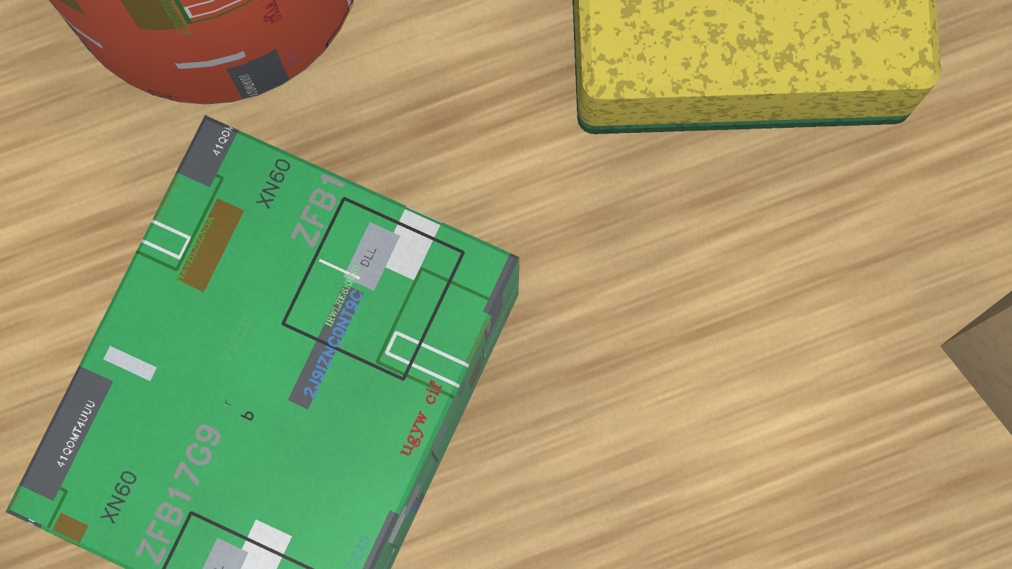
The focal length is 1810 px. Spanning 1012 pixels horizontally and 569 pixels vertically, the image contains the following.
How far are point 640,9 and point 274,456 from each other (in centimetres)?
11.5

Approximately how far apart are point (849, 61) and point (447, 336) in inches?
3.90

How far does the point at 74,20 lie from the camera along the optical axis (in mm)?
349

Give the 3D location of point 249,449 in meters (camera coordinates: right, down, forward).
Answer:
(-0.047, 0.030, 0.333)

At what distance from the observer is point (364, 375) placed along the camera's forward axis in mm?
335

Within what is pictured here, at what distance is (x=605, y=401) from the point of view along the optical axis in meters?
0.381

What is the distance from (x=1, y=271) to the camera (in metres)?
0.386

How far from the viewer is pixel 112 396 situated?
13.18 inches

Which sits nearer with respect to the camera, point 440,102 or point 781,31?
point 781,31

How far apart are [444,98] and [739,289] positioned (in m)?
0.076

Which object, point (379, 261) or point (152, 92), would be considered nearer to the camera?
point (379, 261)

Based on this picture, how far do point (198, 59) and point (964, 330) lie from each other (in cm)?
16.4

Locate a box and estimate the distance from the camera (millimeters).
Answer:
(269,372), 335 millimeters

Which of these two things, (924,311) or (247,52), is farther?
(924,311)

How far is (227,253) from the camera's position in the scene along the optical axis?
13.35 inches

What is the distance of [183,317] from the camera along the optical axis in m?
0.337

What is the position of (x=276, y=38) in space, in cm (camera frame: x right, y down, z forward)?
(-4.6, -4.9, 36.0)

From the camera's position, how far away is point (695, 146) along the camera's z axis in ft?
1.278
